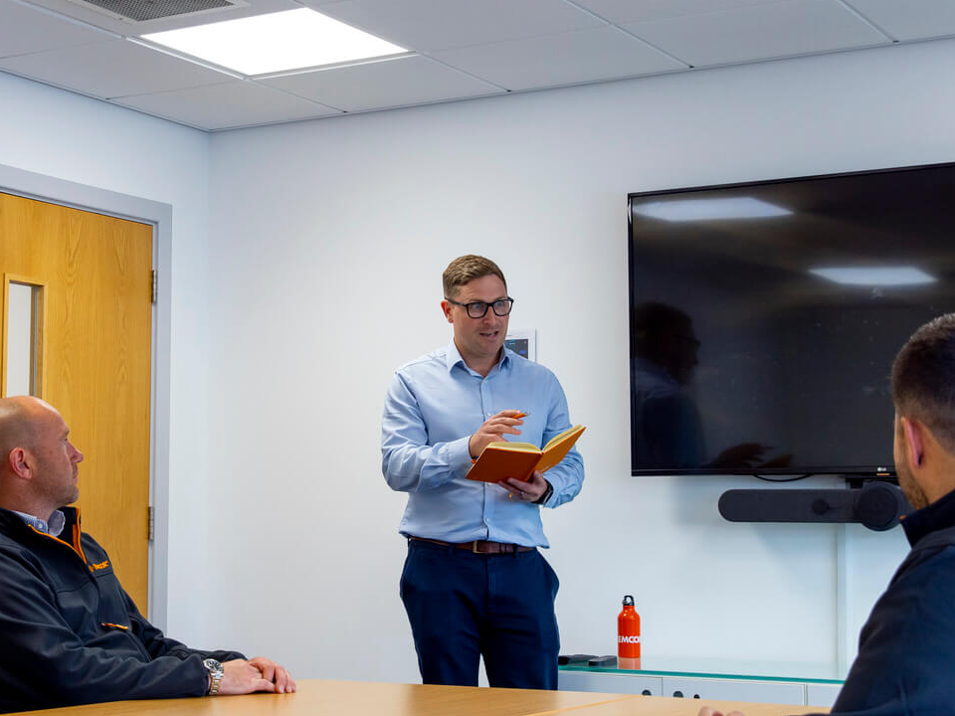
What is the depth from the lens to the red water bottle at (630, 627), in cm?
537.5
